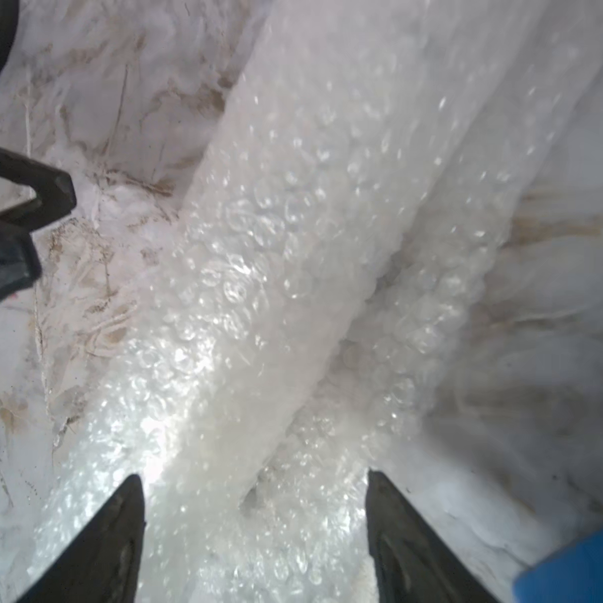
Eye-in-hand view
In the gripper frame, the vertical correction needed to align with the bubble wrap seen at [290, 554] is 7.8 centimeters down.
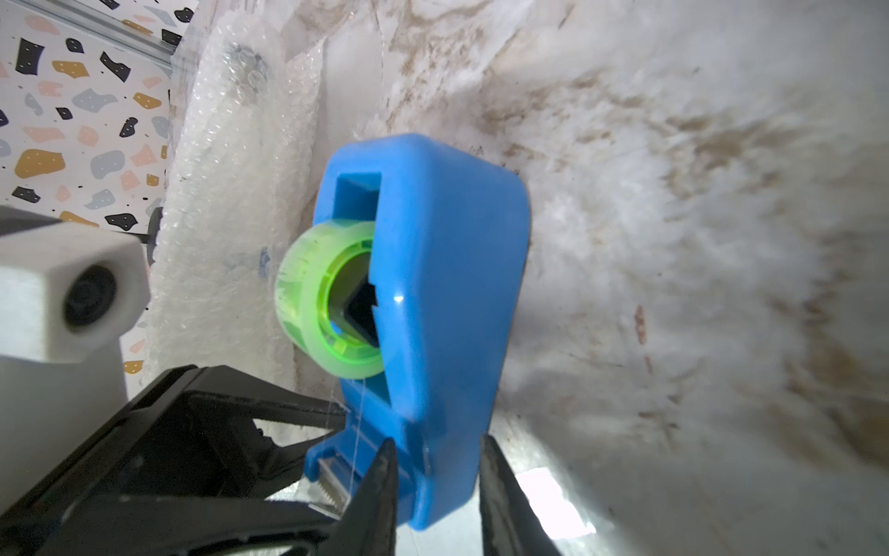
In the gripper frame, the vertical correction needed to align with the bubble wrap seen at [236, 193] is 4.5 centimeters up.
